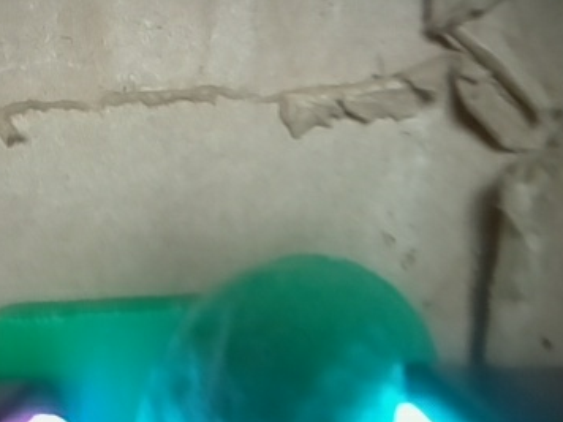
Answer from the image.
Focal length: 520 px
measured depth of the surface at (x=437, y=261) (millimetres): 85
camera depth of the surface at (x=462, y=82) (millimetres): 85
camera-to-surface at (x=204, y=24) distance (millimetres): 79
